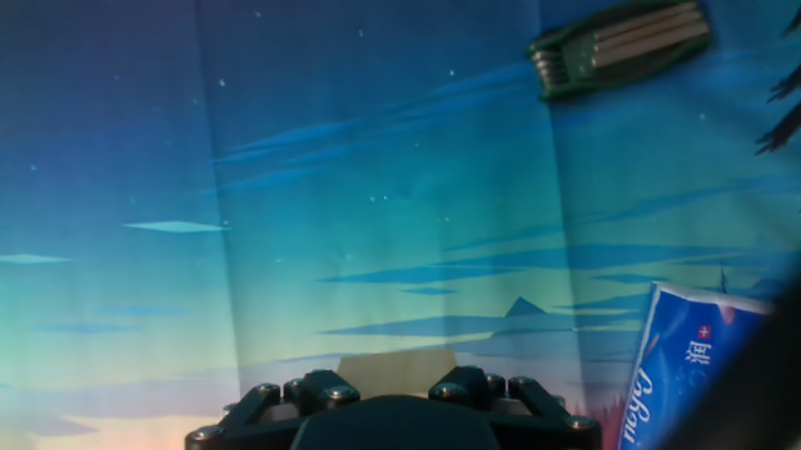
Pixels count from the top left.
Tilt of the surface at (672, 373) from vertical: 67 deg
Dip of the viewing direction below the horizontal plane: 86 deg
